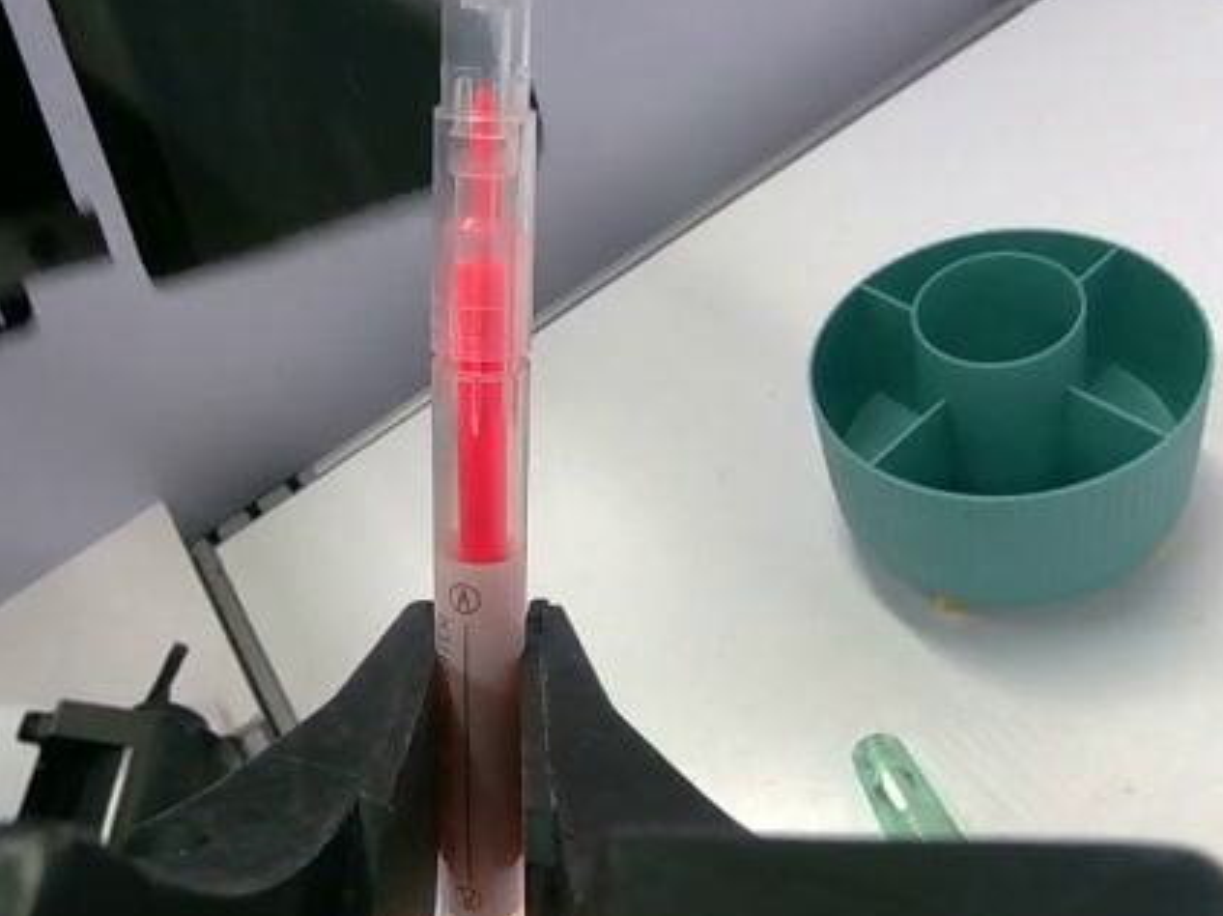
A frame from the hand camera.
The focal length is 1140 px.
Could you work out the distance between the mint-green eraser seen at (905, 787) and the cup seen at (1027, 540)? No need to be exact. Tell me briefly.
Close to 4 inches.
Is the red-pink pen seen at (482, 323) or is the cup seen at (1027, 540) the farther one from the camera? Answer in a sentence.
The cup is more distant.
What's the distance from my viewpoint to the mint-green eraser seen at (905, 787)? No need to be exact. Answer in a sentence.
That's 17 inches.
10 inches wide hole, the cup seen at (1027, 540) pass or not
yes
